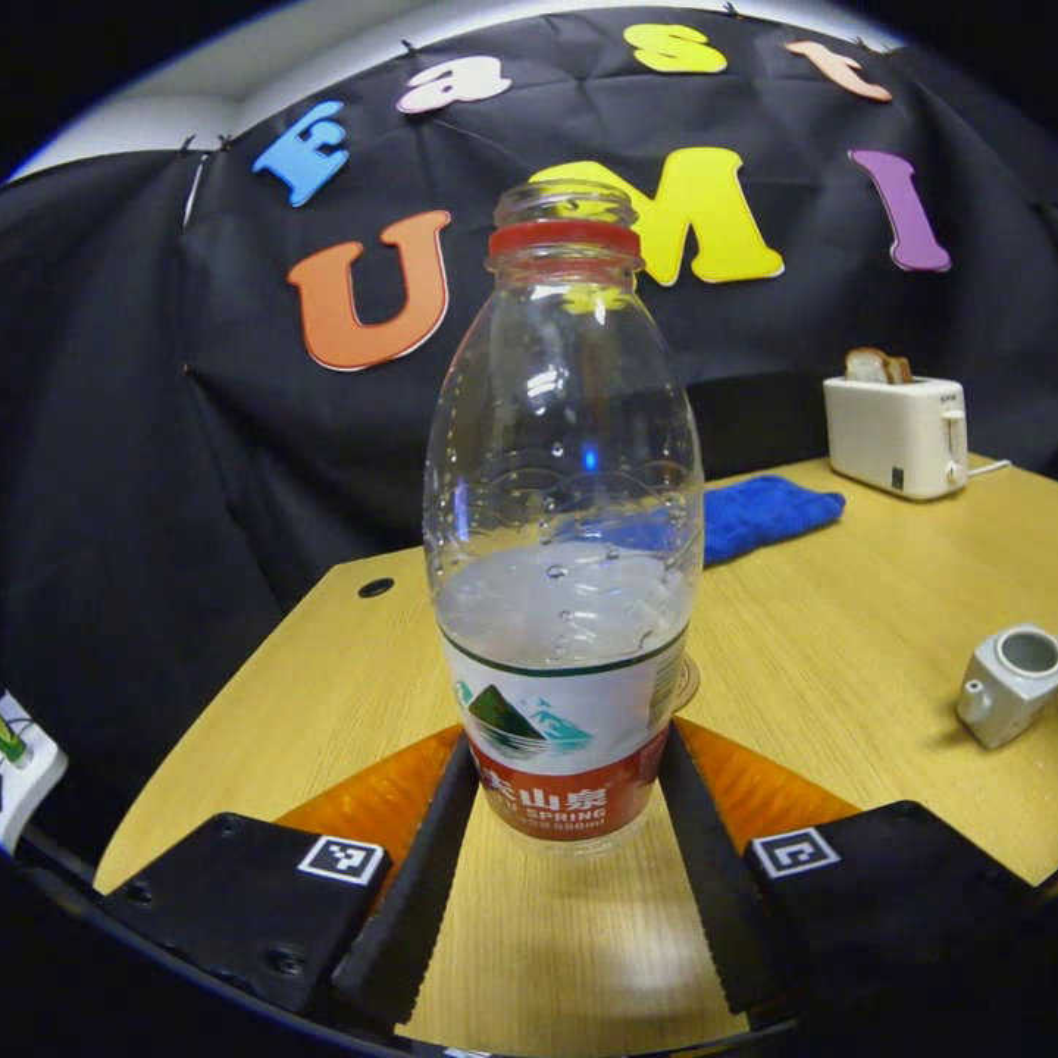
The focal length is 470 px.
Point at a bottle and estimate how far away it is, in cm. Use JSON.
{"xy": [565, 482], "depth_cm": 8.2}
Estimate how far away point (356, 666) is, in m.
0.40
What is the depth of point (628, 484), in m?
0.08
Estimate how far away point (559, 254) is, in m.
0.08
